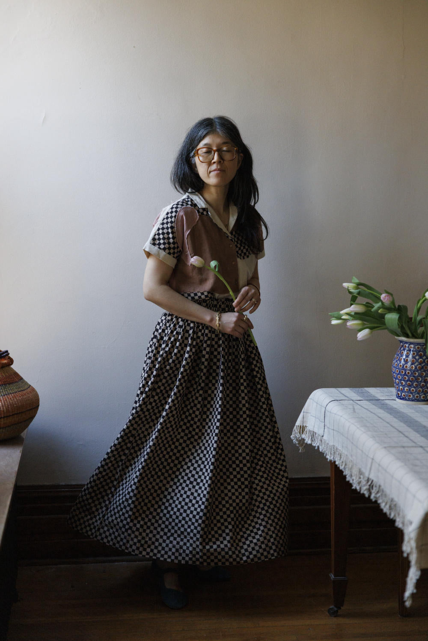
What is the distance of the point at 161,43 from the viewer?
2021mm

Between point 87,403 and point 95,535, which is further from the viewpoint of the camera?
point 87,403

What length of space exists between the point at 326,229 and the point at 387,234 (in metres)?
0.25

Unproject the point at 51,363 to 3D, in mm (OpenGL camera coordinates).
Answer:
(-624, -166, -2068)

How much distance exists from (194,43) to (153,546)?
1.79 m

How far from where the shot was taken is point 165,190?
2064mm

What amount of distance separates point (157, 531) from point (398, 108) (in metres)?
1.81

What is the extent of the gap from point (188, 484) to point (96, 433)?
55 cm

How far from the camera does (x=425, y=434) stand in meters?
1.20

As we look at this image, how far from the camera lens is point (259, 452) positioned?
1785 millimetres

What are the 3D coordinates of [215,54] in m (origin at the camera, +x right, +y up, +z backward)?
(0.00, 1.01, -2.04)

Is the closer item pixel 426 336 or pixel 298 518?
pixel 426 336

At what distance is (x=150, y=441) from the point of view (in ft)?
5.73

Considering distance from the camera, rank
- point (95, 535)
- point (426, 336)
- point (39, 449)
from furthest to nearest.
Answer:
point (39, 449)
point (95, 535)
point (426, 336)

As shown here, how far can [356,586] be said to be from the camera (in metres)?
1.89

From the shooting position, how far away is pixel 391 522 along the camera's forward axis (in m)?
2.17

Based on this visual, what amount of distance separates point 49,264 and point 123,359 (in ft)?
1.49

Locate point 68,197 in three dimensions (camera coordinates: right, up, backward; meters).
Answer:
(-0.55, 0.46, -2.03)

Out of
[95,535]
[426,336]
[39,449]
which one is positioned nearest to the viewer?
[426,336]

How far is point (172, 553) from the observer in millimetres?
1667

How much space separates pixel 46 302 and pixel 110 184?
1.66 ft

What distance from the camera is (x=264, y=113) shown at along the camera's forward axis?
2.08 meters

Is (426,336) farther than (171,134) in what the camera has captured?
No
